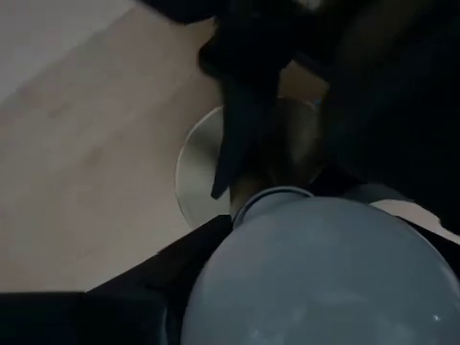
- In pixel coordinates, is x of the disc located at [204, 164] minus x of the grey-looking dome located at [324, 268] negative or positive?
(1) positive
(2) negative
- 2
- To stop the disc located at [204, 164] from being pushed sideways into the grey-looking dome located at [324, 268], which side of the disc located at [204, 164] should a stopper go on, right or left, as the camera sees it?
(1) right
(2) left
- 1
